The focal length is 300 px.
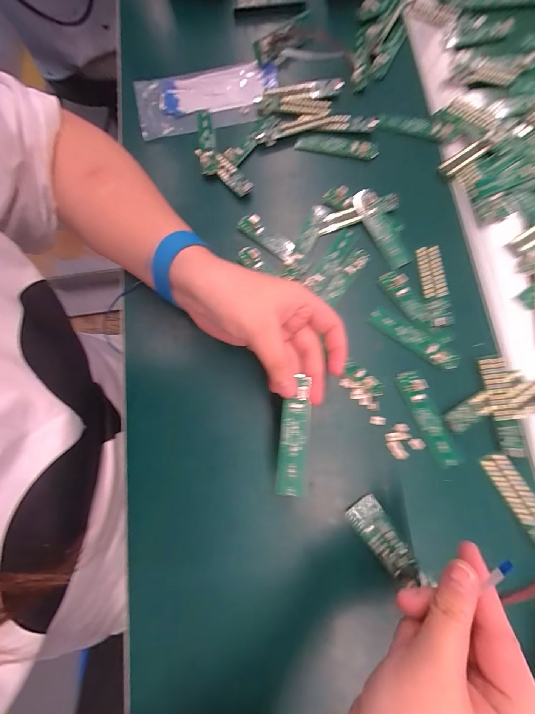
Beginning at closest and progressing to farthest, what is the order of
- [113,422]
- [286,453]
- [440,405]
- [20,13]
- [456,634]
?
1. [456,634]
2. [286,453]
3. [440,405]
4. [113,422]
5. [20,13]

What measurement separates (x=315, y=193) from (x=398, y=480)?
287mm

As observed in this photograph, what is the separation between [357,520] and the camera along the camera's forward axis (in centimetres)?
23.4

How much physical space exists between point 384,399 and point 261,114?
329 millimetres

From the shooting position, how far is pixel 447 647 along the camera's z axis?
14.2 cm

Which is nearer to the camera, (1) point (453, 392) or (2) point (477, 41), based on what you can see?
(1) point (453, 392)

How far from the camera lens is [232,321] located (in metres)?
0.204

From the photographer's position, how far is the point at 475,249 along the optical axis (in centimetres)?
29.2

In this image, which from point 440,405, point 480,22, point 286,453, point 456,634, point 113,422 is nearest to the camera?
point 456,634

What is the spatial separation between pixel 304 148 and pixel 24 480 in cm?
37.8

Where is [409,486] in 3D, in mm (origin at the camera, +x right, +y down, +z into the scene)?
(119, 109, 248)

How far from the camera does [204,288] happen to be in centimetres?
20.4

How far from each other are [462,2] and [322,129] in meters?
0.233

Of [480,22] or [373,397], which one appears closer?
[373,397]

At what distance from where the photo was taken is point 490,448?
24.9 cm

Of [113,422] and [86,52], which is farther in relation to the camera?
[86,52]

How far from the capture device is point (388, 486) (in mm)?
249

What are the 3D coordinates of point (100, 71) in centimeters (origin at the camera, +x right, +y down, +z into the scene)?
(-35.2, -60.1, 62.3)

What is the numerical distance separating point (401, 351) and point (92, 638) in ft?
1.478

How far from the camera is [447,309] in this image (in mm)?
267

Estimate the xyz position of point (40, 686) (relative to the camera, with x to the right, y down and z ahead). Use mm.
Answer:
(-338, 490, 440)

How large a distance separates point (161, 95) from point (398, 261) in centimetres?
33.2

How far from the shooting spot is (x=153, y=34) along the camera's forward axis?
478mm
